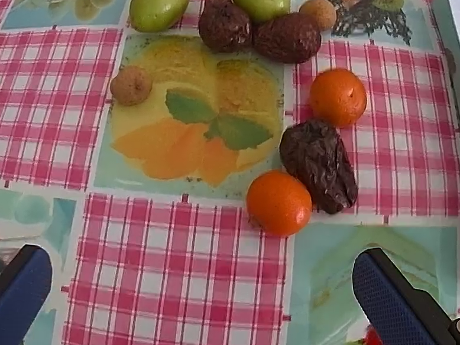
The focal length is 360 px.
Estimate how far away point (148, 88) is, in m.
0.225
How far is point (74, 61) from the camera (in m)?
0.247
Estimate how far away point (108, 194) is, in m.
0.210
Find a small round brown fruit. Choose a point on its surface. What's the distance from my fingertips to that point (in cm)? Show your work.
Where the fingertips would meet: at (198, 236), depth ≈ 13.1 cm
Small round brown fruit: at (132, 84), depth ≈ 21.6 cm
Forward = object depth - fingertip depth = 21.6 - 13.1 = 8.5 cm
Right of the fingertips ≈ -4.0 cm
Down from the fingertips ≈ -6.9 cm
Straight-line distance = sqrt(forward^2 + right^2 + down^2) = sqrt(8.5^2 + (-4.0)^2 + (-6.9)^2) = 11.7 cm
